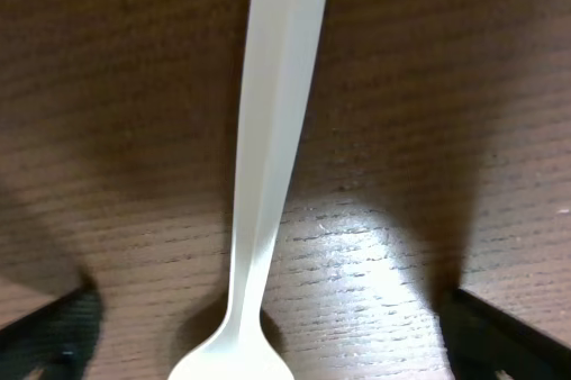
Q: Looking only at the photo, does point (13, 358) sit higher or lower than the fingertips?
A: lower
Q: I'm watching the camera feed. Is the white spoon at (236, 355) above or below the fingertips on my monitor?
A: below
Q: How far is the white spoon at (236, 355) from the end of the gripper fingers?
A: 1.5cm
